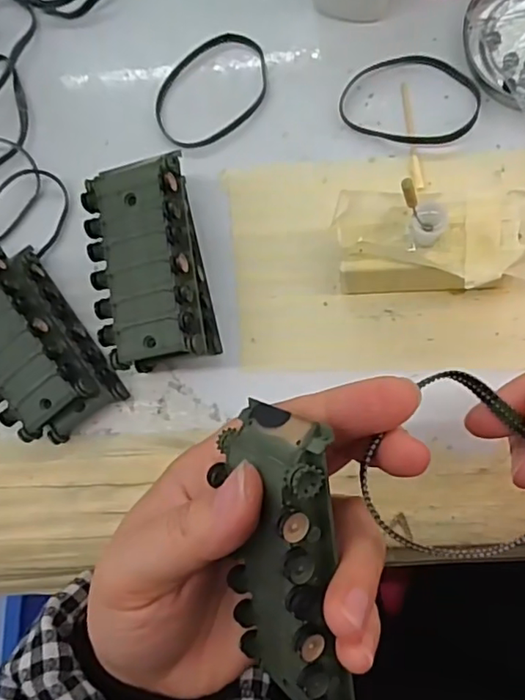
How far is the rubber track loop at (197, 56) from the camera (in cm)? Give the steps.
Opposite edges: (160, 132), (263, 52)
Real size ≈ 6.9 cm
Apparent size = √((263 − 160)² + (132 − 52)²) = 130 px
Focal length ≈ 570 px
Depth = focal length × real size / apparent size = 570 × 6.9 / 130 = 30.3 cm
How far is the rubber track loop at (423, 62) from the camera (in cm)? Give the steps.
Opposite edges: (343, 89), (479, 114)
Real size ≈ 7.1 cm
Apparent size = √((479 − 343)² + (114 − 89)²) = 138 px
Depth = focal length × real size / apparent size = 570 × 7.1 / 138 = 29.3 cm
